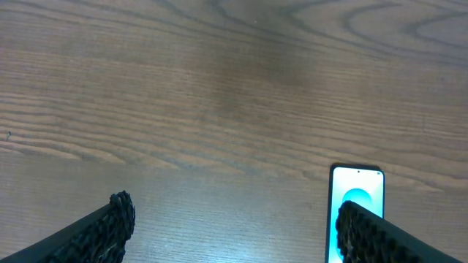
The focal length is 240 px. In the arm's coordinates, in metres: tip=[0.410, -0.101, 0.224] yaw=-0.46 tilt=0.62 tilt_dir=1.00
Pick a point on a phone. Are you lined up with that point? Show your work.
Phone: at (356, 185)
Where the gripper would land if lowered straight down: (220, 184)
Gap right in the image: about 0.186 m
Gap up in the image: about -0.003 m
Image right, in the arm's axes = (cos(yaw), sin(yaw)) = (cos(-0.46), sin(-0.46)) = (0.896, -0.444)
Image up, in the arm's axes = (-sin(yaw), cos(yaw)) = (0.444, 0.896)
Move = gap right * image right + gap up * image up = 0.186 * (0.896, -0.444) + (-0.003) * (0.444, 0.896) = (0.165, -0.085) m
New position = tip + move = (0.410, -0.101) + (0.165, -0.085) = (0.575, -0.186) m
Distance to move = sqrt(0.165^2 + (-0.085)^2) = 0.186 m
Lined up (within 0.02 m)? 0.186 >= 0.02, so no
